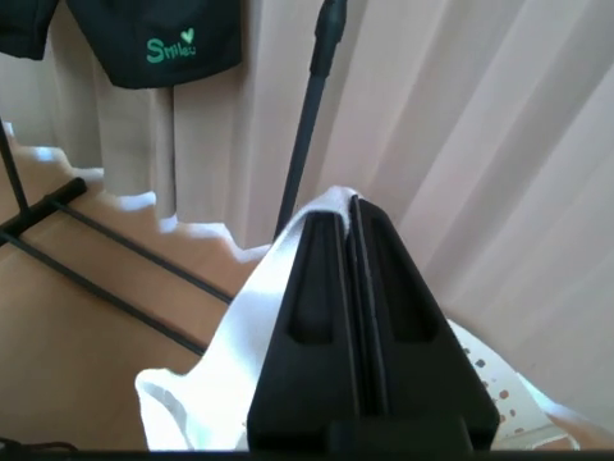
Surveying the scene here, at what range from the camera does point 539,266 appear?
89.1cm

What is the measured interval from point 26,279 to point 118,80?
0.634 metres

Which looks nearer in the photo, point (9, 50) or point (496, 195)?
point (9, 50)

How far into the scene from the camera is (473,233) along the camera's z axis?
3.011 feet

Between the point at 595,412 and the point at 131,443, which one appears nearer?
the point at 131,443

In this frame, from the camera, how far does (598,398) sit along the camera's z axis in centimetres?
104.0

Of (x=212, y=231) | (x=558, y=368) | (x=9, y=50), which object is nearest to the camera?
(x=9, y=50)

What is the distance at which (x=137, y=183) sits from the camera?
1.270 metres

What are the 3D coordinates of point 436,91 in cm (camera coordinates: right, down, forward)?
(24.7, -26.5, 78.4)

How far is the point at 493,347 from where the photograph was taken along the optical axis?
1.087 m

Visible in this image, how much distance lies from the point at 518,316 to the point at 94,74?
4.016 ft

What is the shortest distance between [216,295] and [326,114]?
58.0 centimetres

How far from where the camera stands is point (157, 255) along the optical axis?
1.210m

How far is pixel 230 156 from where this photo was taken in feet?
3.567

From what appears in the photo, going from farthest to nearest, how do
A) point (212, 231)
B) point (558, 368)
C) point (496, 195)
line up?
point (212, 231), point (558, 368), point (496, 195)

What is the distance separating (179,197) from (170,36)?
1.789 feet

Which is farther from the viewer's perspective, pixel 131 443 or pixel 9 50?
pixel 131 443

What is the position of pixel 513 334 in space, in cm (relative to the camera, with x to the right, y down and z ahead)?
(52.1, 26.3, 103.5)

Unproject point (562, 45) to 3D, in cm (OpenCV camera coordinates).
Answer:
(40.8, -29.6, 65.0)

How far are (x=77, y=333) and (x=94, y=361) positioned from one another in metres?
0.089

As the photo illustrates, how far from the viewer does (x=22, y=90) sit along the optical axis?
1275 mm

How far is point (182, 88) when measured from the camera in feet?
3.128

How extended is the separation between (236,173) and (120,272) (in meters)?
0.419
